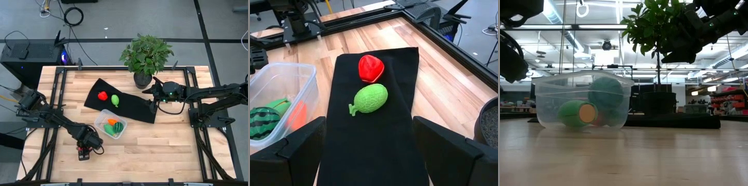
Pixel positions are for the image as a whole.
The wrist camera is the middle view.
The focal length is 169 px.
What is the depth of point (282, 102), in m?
0.333
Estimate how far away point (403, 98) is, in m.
0.327
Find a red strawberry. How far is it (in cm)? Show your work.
Position in the image: (371, 67)
Edge pixels: (362, 80), (377, 57)
Size in pixels = sqrt((377 - 362)**2 + (80 - 57)**2) = 27 px
Real size ~ 6.0 cm
Depth = focal length * real size / size in pixels = 169 * 6.0 / 27 = 37.6 cm
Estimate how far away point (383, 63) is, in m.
0.415
